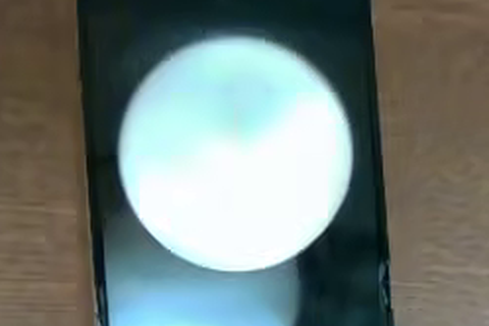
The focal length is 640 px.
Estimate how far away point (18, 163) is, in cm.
15.7
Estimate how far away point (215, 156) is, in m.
0.158
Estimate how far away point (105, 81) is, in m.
0.156
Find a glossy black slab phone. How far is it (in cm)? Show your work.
Location: (228, 152)
Endpoints: (90, 233), (384, 214)
Apparent size = √((384 - 90)² + (233 - 214)²) = 295 px
Real size ≈ 7.3 cm
Depth = focal length · real size / apparent size = 640 · 7.3 / 295 = 15.8 cm
